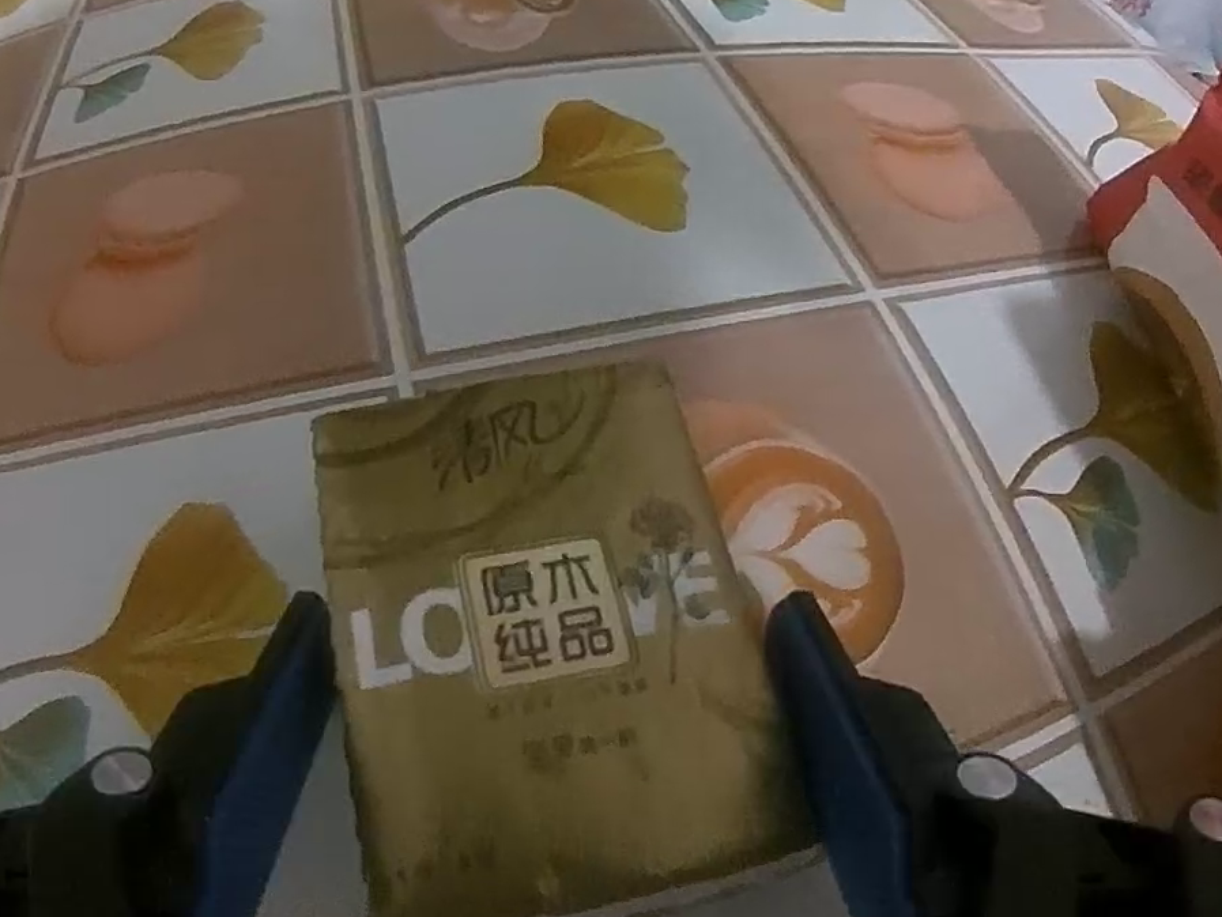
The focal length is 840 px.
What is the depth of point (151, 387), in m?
0.150
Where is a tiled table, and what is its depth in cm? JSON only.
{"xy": [214, 256], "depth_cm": 17.0}
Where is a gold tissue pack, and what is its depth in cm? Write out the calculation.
Pixel: (557, 649)
Endpoints: (340, 687), (753, 600)
Size in the image = √((753 − 340)² + (687 − 600)²) = 422 px
Physical size ≈ 5.2 cm
Depth = focal length × physical size / size in the image = 840 × 5.2 / 422 = 10.4 cm
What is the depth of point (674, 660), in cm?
9.7
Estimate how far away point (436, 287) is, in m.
0.165
